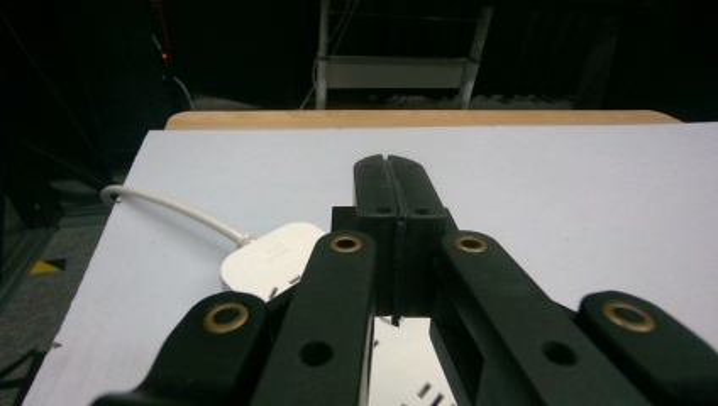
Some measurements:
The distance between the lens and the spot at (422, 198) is 4 in.
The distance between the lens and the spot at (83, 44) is 51 in.
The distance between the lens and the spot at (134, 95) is 57 in.
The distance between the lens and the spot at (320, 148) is 16 in.
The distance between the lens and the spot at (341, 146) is 16 in.
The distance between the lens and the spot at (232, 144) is 15 in.
